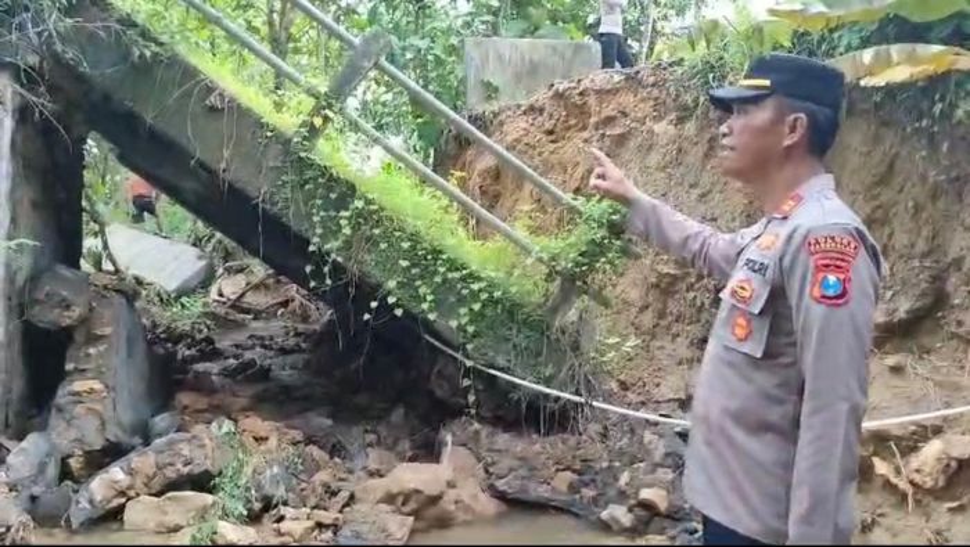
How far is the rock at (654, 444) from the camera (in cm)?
484.0
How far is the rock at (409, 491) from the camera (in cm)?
387.2
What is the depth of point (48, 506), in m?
4.574
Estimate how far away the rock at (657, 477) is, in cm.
432.0
